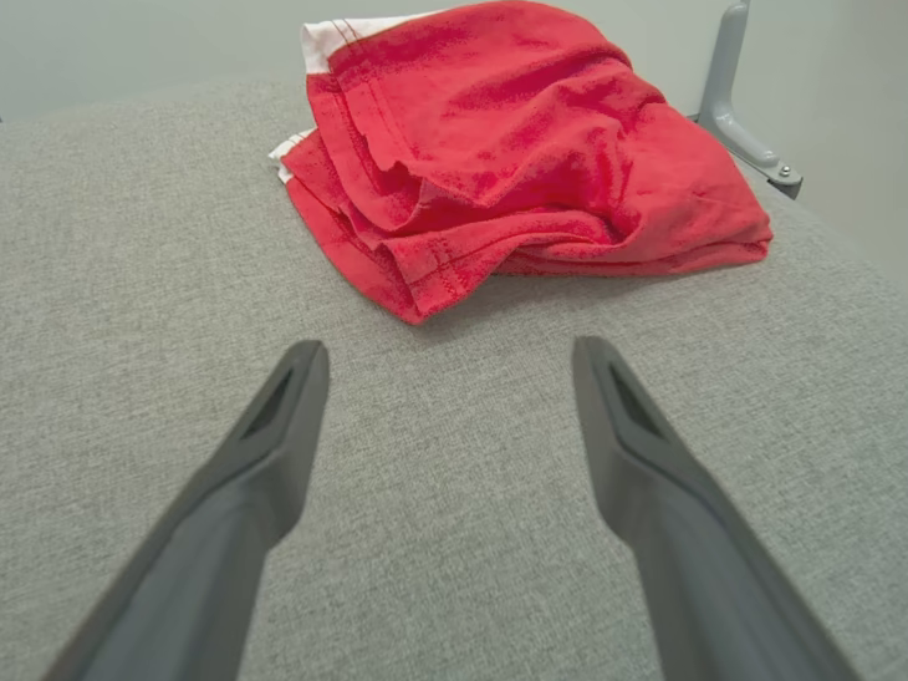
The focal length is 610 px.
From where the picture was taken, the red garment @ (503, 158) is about 22.6 cm away.
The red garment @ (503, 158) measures 18.2 cm across.
